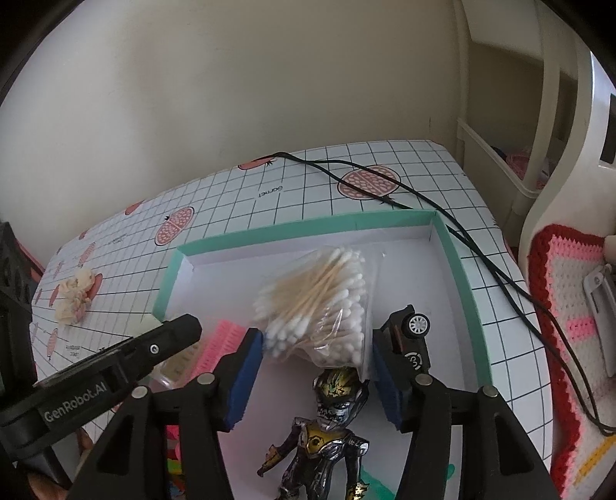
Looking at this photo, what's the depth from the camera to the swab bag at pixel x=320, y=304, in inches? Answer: Close to 4.9 inches.
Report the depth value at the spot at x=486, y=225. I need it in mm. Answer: It's about 174 millimetres away.
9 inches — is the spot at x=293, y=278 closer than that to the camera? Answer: yep
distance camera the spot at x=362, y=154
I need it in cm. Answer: I'd estimate 27.2 centimetres.
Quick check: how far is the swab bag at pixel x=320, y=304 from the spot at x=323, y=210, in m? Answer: That's roughly 0.128 metres.
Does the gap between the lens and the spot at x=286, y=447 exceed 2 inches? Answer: yep
